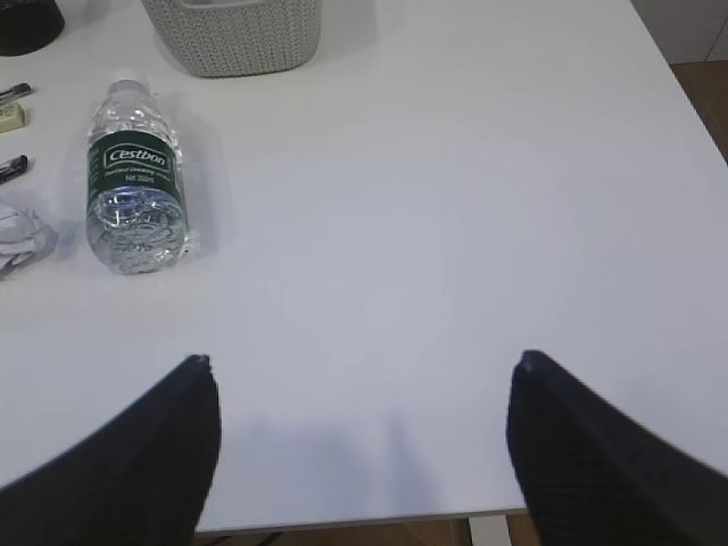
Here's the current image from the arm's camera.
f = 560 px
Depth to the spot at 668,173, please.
Maybe 418 millimetres.
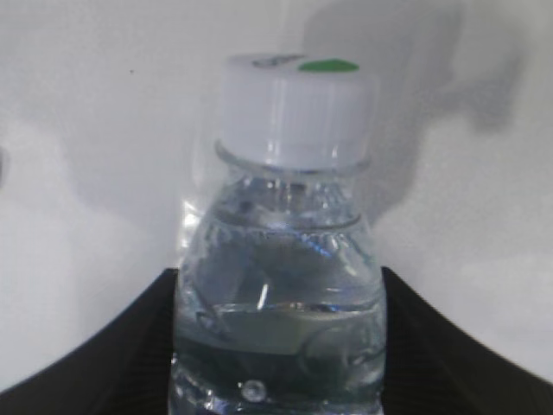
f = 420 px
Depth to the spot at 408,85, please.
Maybe 113 millimetres.
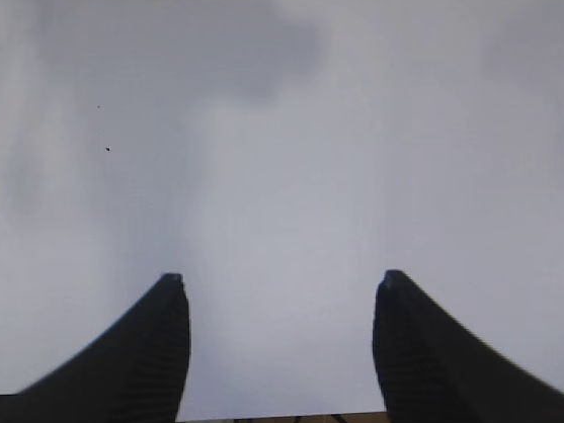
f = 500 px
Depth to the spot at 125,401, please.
Maybe 77 millimetres.
